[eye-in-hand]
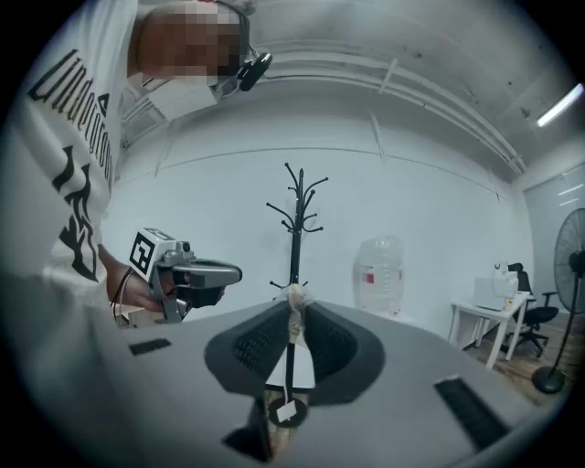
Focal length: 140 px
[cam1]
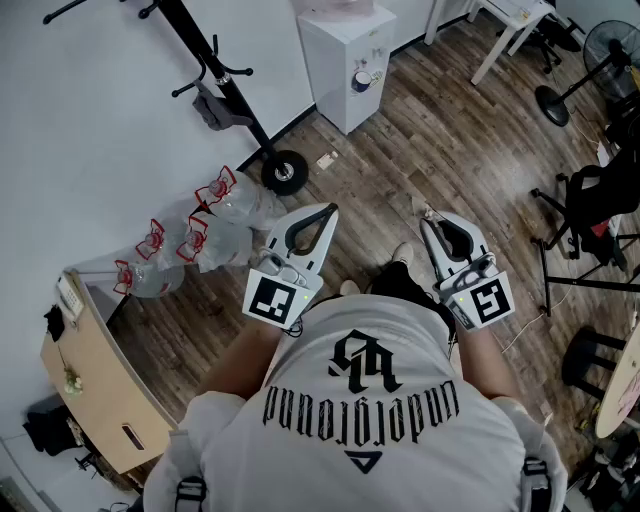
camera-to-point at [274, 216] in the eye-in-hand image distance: 105.8 cm.
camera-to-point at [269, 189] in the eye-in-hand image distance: 110.2 cm.
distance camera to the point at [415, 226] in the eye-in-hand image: 94.8 cm.
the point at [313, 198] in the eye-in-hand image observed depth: 105.6 cm.
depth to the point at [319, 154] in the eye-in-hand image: 113.0 cm.
